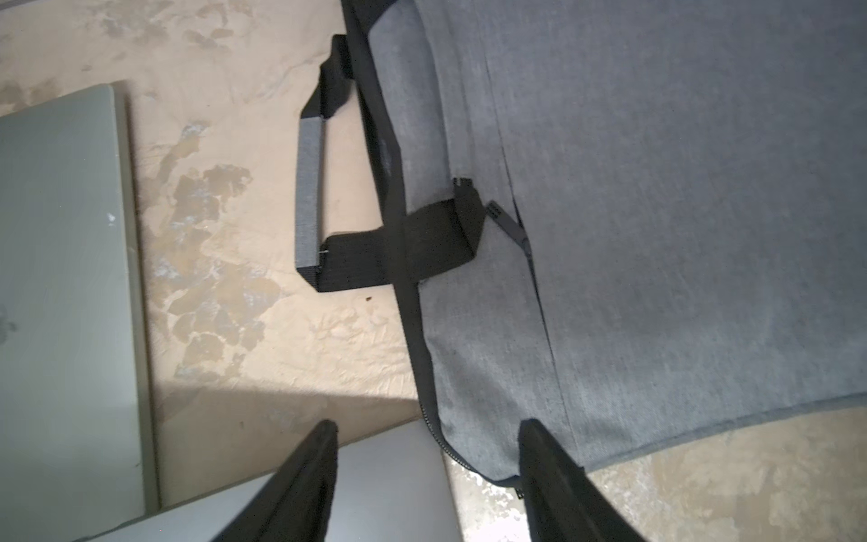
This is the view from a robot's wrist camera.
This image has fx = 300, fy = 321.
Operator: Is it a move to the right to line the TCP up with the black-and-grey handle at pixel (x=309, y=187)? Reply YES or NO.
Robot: NO.
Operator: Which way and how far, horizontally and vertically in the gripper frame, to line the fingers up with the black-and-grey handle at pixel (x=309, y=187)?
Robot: 8.7cm left; 4.0cm up.
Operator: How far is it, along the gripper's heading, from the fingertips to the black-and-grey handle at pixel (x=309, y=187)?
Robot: 15.4cm forward.
